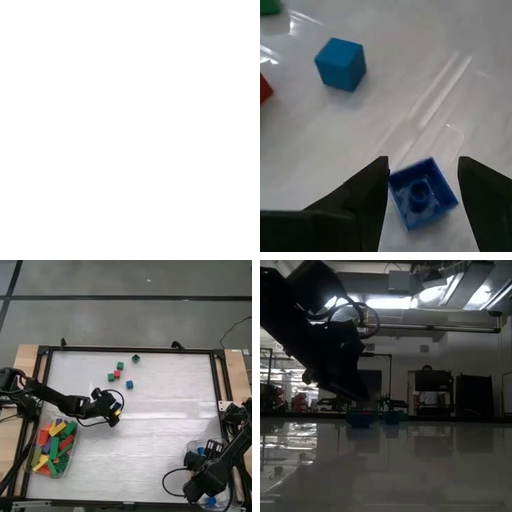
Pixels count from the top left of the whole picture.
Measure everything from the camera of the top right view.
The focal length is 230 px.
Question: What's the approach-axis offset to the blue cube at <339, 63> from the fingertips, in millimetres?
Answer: 85 millimetres more.

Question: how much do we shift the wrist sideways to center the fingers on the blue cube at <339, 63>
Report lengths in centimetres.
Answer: For the blue cube at <339, 63>: 5.4 centimetres left.

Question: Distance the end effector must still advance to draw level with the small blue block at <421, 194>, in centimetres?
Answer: It's 2.6 centimetres.

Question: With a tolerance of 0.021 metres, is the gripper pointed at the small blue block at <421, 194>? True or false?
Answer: False

